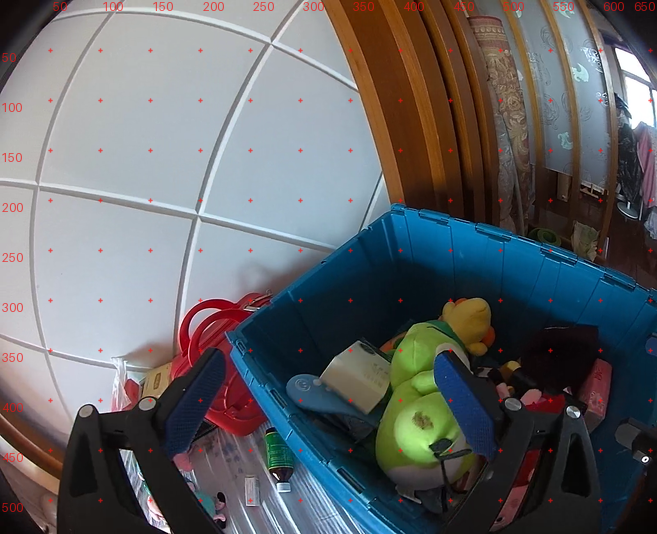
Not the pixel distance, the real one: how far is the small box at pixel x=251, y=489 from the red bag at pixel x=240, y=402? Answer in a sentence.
From the small box at pixel x=251, y=489 to the red bag at pixel x=240, y=402 it is 0.212 meters.
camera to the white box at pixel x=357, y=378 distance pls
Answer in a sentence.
The white box at pixel x=357, y=378 sits 0.286 meters from the camera.
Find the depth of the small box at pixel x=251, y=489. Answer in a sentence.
Looking through the camera, the small box at pixel x=251, y=489 is about 0.383 meters away.
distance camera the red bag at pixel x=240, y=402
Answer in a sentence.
Along the camera's viewing axis, the red bag at pixel x=240, y=402 is 0.451 meters out.
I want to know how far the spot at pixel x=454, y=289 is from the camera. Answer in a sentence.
Relative to the camera, the spot at pixel x=454, y=289 sits at a depth of 0.459 meters.
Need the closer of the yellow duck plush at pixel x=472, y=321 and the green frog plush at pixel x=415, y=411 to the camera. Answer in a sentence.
Measured from the camera, the closer of the yellow duck plush at pixel x=472, y=321 and the green frog plush at pixel x=415, y=411 is the green frog plush.
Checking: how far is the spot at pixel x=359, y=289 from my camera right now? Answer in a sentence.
Seen from the camera, the spot at pixel x=359, y=289 lies at a depth of 0.490 meters.
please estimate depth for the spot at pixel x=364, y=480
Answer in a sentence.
The distance from the camera to the spot at pixel x=364, y=480 is 0.164 meters.
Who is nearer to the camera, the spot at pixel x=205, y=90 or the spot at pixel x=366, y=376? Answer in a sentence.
In the comparison between the spot at pixel x=205, y=90 and the spot at pixel x=366, y=376, the closer to the camera is the spot at pixel x=366, y=376.
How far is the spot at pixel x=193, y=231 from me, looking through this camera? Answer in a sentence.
The depth at the spot at pixel x=193, y=231 is 0.471 meters.
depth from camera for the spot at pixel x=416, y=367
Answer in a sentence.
Measured from the camera, the spot at pixel x=416, y=367 is 0.257 meters away.
